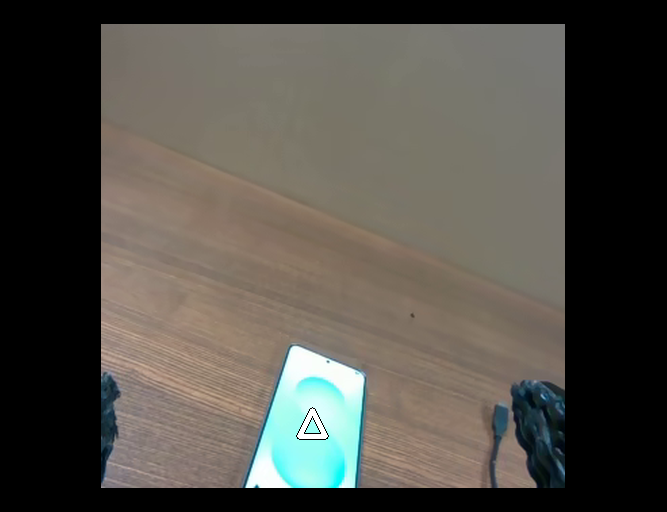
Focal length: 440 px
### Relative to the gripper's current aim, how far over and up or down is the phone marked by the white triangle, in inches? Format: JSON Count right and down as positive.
{"right_in": -0.3, "down_in": 6.9}

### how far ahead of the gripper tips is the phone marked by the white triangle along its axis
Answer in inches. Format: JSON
{"value_in": 5.9}

